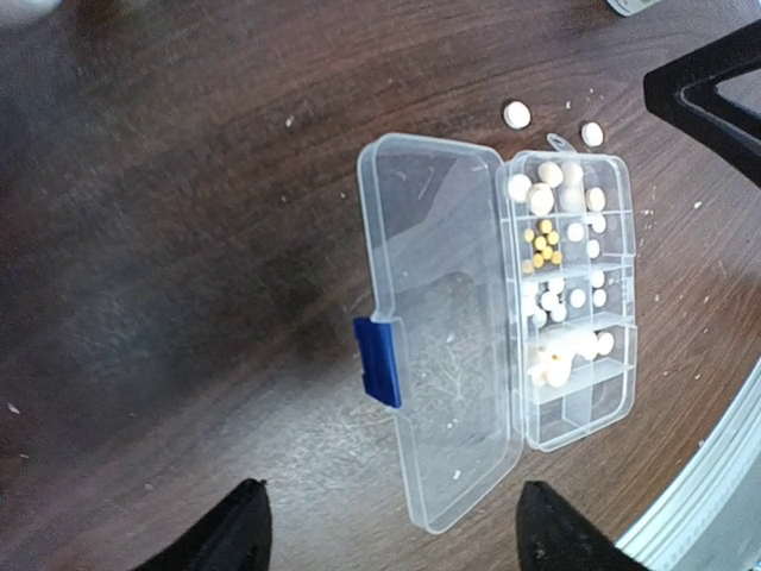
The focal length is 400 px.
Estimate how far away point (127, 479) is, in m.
0.12
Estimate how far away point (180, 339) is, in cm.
12.9
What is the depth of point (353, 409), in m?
0.15
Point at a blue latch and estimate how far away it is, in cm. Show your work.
Pixel: (373, 336)
Opposite edges: (371, 321), (383, 403)
Span in pixels = √((383 − 371)² + (403 − 321)²) = 83 px
True span ≈ 2.5 cm
Distance from the camera = focal length × true span / span in pixels = 400 × 2.5 / 83 = 12.0 cm
